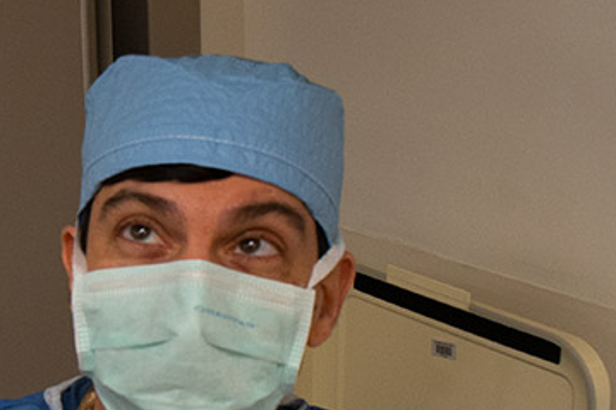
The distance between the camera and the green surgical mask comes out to 108.4 centimeters.
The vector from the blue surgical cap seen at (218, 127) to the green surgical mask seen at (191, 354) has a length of 14.9 centimeters.
